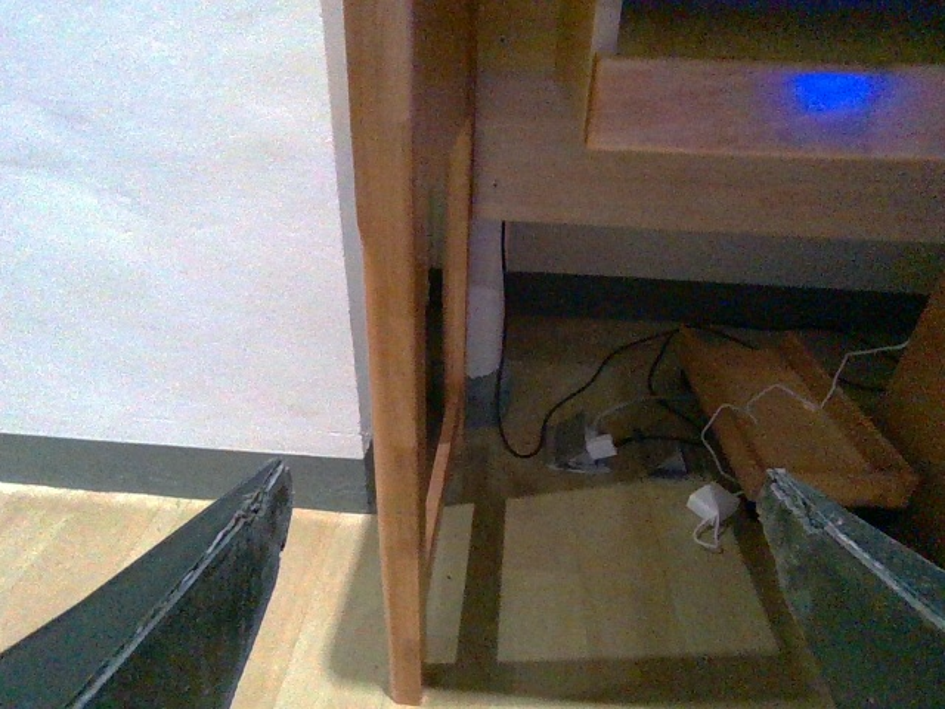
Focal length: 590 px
- the desk leg at (392,371) side-to-side offset (inches; count right as positive): -2.6
- the desk leg at (392,371) distance to camera (inches): 16.7
